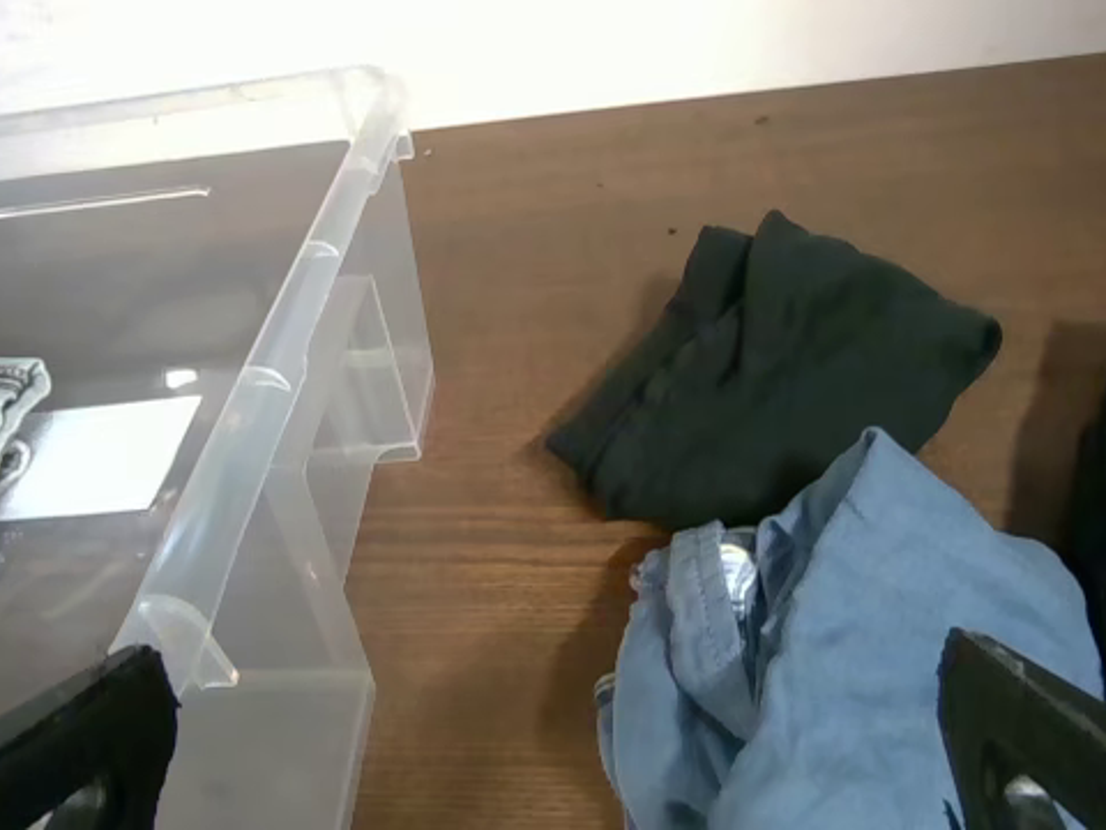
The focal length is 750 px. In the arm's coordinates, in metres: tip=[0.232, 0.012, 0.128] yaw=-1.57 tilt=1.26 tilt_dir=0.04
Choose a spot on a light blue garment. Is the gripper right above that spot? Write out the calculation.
Light blue garment: pixel (879, 602)
Going straight down, the gripper lands: below the image
Offset right in the image ≈ 0.080 m
Offset up in the image ≈ 0.061 m
Image right, in the arm's axes = (cos(yaw), sin(yaw)) = (cos(-1.57), sin(-1.57)) = (0.001, -1.000)
Image up, in the arm's axes = (-sin(yaw), cos(yaw)) = (1.000, 0.001)
Move = offset right · image right + offset up · image up = 0.080 · (0.001, -1.000) + 0.061 · (1.000, 0.001) = (0.061, -0.080) m
Target = tip + move = (0.232, 0.012) + (0.061, -0.080) = (0.293, -0.068) m
Distance to move = √(0.061² + (-0.080)²) = 0.101 m
Lined up (within 0.02 m)? 0.101 ≥ 0.02, so no
